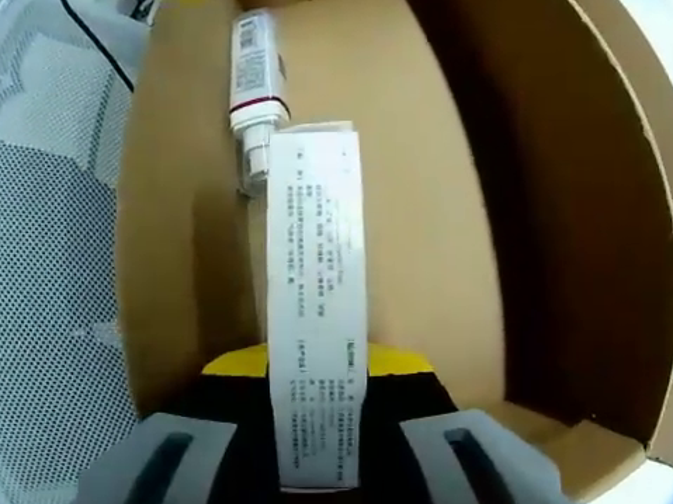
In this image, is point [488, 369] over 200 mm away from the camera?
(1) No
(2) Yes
(1)
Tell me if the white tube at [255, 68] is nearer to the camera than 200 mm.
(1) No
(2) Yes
(2)
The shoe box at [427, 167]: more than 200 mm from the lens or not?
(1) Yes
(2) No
(2)
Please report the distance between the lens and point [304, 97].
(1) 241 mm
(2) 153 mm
(2)
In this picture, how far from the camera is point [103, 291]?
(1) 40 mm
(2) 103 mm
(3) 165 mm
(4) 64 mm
(3)
